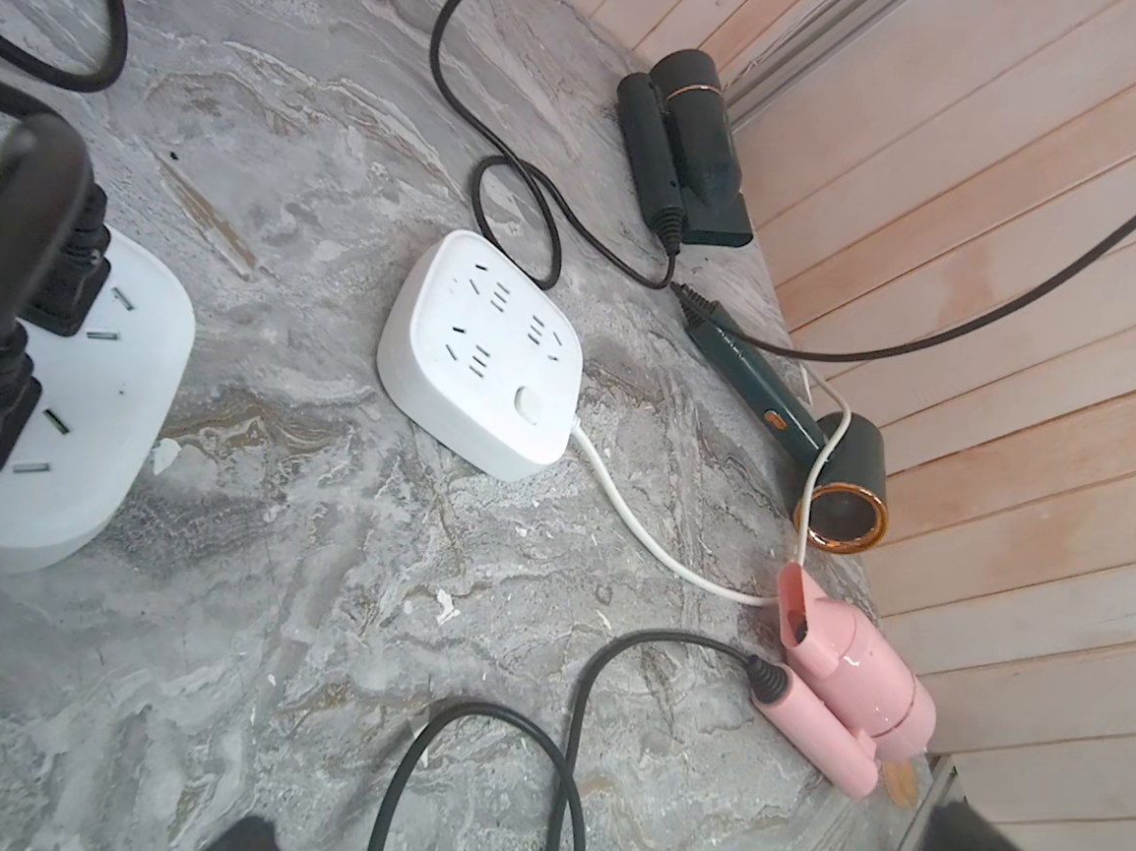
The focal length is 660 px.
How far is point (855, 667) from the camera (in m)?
0.451
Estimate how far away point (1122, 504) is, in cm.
60.0
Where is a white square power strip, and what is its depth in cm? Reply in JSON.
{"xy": [478, 348], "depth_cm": 30.0}
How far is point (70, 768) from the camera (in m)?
0.177
